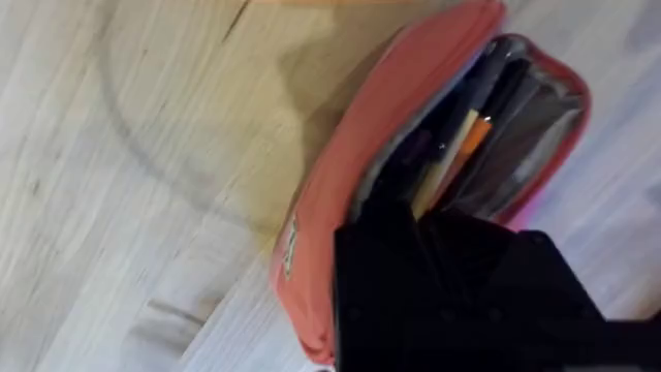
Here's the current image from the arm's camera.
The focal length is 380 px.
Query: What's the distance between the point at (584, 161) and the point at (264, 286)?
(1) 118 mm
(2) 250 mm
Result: 2
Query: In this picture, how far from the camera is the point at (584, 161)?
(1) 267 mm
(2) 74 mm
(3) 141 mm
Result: 1
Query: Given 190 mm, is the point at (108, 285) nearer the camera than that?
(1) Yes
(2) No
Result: 2
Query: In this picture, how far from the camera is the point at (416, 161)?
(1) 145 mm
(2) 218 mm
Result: 2
